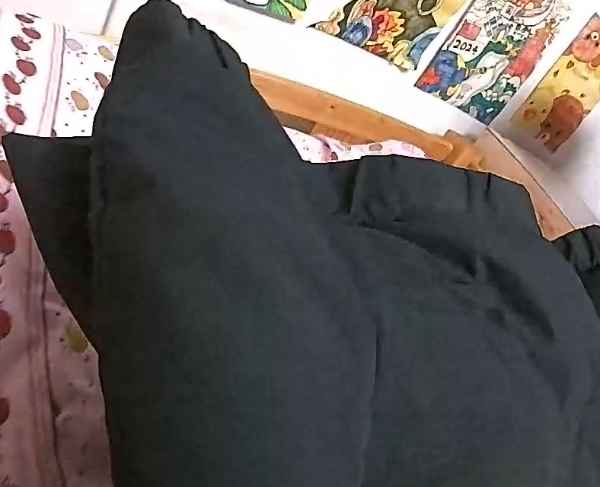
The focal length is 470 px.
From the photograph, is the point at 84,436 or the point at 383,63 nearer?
the point at 84,436

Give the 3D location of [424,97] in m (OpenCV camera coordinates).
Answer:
(0.251, -0.306, 0.904)

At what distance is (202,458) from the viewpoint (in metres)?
0.070

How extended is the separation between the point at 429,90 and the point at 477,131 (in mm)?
198

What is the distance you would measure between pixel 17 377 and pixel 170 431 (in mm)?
189

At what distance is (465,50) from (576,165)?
0.633m

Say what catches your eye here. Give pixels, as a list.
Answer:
- navy garment [430,345]

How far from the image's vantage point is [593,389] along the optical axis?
23.0 centimetres

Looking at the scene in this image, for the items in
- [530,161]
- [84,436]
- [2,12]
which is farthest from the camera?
[530,161]

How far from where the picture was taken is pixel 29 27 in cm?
32.6

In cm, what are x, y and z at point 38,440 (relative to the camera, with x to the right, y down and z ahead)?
(-13.3, 9.5, 19.5)

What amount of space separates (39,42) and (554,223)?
2.804 ft

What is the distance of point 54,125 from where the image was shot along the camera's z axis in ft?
1.027

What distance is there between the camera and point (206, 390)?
7.6cm

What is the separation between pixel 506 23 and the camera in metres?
0.812

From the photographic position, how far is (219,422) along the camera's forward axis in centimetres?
7.4

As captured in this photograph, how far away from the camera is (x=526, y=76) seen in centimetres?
93.1

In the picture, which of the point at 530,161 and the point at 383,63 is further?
the point at 530,161
